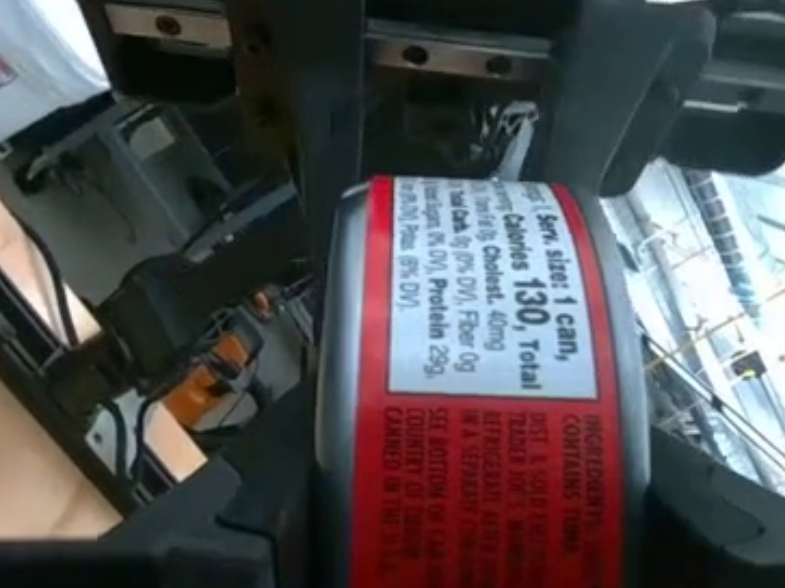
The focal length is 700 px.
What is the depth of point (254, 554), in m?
0.06
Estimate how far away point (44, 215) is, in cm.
244.6
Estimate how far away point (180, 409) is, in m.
2.06
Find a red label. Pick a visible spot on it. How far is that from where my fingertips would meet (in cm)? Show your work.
Where the fingertips would meet: pixel (445, 398), depth ≈ 10.9 cm
Red label: pixel (487, 548), depth ≈ 7.0 cm
Ahead = object depth − fingertip depth = 7.0 − 10.9 = -3.9 cm
Right of the fingertips ≈ 0.1 cm
Down from the fingertips ≈ 0.8 cm
Total distance = √(ahead² + right² + down²) = √((-3.9)² + 0.1² + 0.8²) = 4.0 cm
